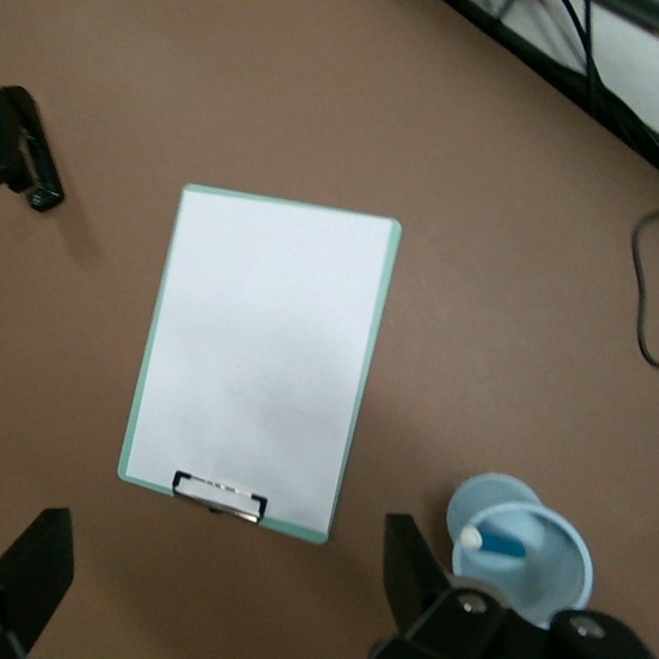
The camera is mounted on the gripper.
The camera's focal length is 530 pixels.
Would the hand remain short of the white clipboard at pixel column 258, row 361 following a 300mm forward move along its axis? Answer yes or no. Yes.
How much do the fingers need to go left or right to get in line with the white clipboard? Right by 5mm.
